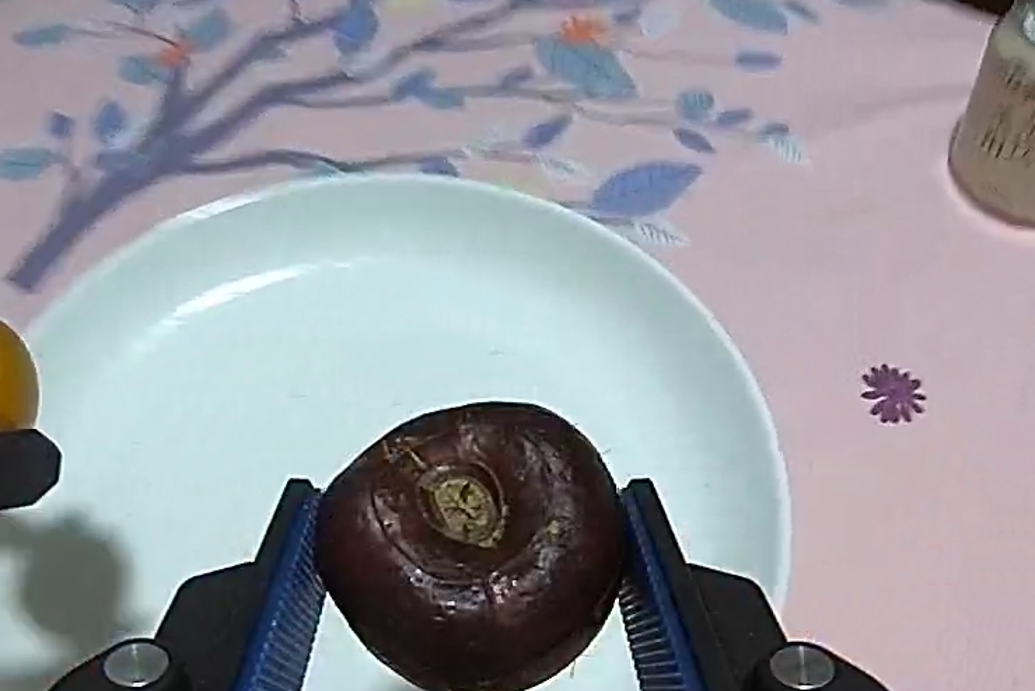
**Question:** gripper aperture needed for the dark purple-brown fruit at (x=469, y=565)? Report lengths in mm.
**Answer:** 40 millimetres

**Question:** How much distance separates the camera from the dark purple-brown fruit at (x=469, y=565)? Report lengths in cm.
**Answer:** 10.5 centimetres

